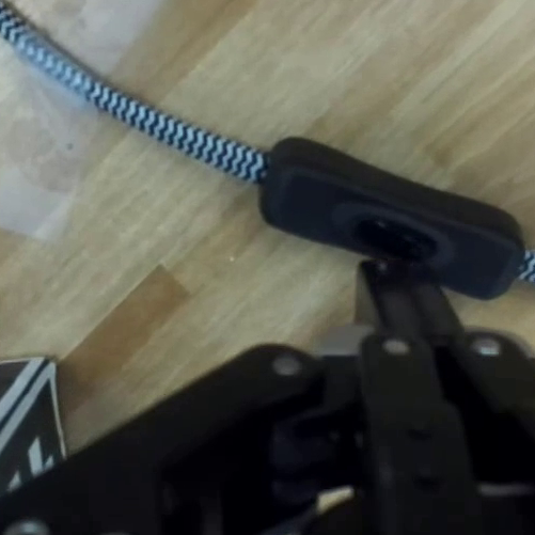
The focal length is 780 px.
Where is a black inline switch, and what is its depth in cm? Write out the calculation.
Position in the image: (332, 201)
Endpoints: (267, 175), (520, 265)
Size in pixels = √((520 - 267)² + (265 - 175)²) = 269 px
Real size ≈ 5.7 cm
Distance from the camera = focal length × real size / size in pixels = 780 × 5.7 / 269 = 16.5 cm
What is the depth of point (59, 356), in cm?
18.4
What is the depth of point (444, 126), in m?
0.179
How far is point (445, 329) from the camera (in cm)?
13.7
